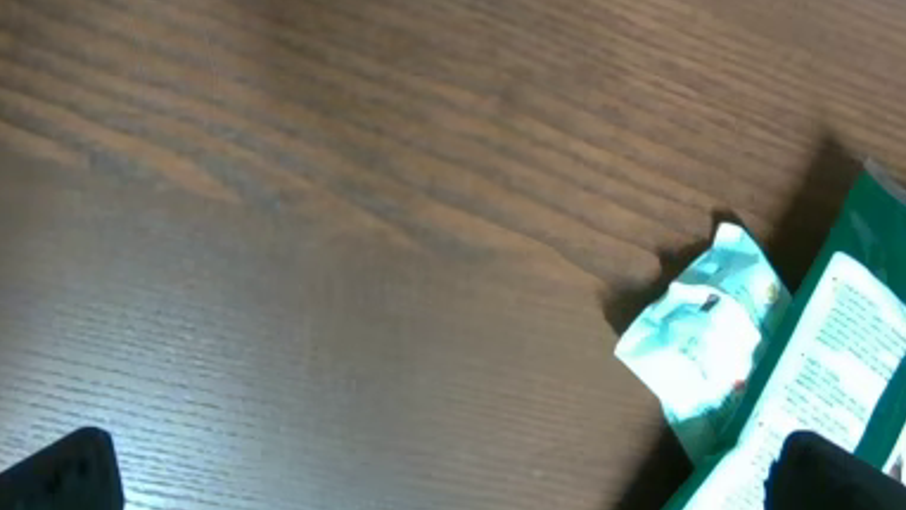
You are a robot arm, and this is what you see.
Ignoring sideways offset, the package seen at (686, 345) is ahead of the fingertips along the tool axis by 19.0 cm.
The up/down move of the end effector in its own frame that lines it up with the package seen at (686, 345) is 12.3 cm down.
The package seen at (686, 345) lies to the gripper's right.
